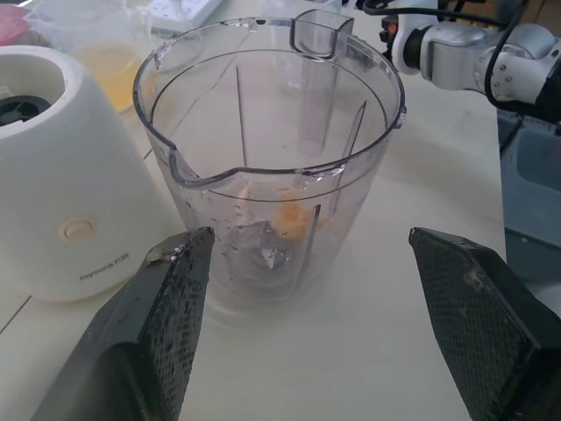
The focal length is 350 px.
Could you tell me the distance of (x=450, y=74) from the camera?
1.109 ft

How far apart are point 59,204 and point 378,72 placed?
19.9 cm

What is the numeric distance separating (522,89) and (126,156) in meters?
0.322

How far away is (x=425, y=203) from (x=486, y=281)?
0.302 metres

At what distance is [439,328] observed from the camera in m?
0.085

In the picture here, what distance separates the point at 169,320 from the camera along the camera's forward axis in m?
0.064

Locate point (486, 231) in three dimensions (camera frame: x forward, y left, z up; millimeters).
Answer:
(327, -202, -20)

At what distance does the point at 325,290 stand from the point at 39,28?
389mm

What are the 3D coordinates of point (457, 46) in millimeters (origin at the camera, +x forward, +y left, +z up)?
(320, -171, 154)

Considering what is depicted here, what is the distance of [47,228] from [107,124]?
0.075 meters

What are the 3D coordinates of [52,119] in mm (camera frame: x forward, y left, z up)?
(189, 124, 50)

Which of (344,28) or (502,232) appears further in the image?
(502,232)

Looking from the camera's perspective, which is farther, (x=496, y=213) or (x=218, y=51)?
(x=496, y=213)

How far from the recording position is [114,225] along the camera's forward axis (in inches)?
9.50

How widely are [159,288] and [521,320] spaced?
0.064 meters

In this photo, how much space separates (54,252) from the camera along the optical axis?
0.744ft

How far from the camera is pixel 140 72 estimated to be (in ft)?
0.499

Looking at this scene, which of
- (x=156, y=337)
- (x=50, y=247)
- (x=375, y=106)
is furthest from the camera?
(x=50, y=247)

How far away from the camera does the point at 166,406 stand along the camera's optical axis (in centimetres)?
6.4

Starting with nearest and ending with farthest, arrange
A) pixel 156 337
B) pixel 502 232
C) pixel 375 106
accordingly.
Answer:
1. pixel 156 337
2. pixel 375 106
3. pixel 502 232

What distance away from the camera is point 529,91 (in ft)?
0.926

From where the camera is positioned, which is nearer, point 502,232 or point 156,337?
point 156,337

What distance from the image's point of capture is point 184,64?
18.6 cm
